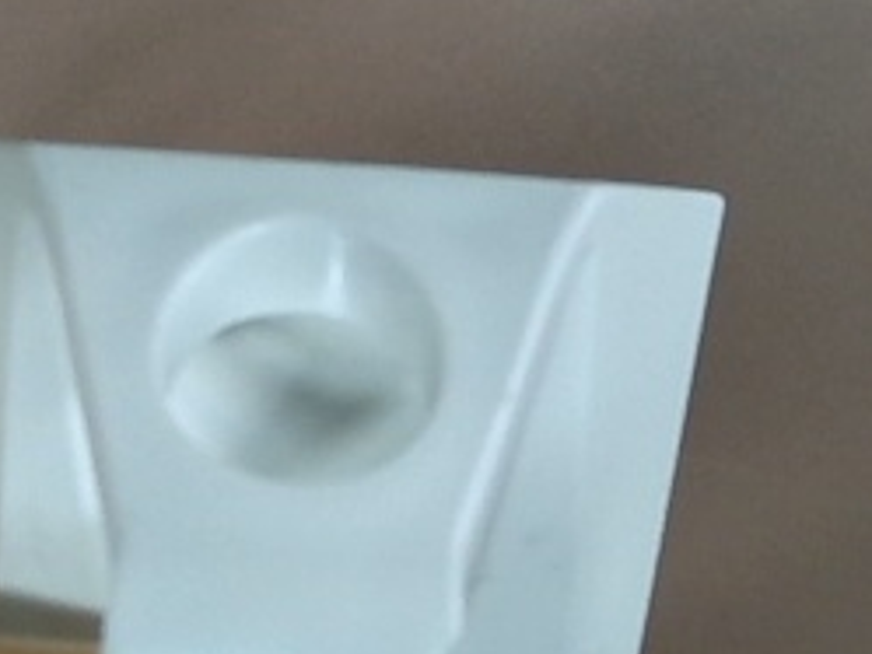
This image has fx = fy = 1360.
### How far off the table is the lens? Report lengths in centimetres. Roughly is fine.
It's 39cm up.

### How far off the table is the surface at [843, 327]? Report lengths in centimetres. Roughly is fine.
It's 0cm up.

